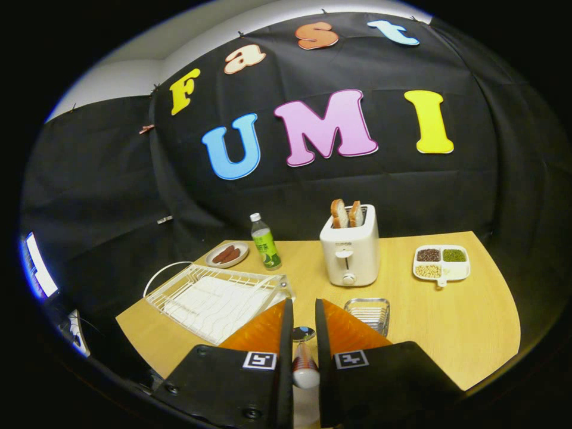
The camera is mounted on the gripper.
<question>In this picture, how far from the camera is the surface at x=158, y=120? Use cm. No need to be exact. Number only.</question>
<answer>96</answer>
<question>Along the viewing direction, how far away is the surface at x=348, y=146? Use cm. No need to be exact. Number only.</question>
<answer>64</answer>
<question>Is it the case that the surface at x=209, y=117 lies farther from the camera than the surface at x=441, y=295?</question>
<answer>Yes.</answer>
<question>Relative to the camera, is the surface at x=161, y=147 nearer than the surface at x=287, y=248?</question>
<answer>No.</answer>
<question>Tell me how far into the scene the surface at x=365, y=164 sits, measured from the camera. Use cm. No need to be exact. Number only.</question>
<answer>64</answer>
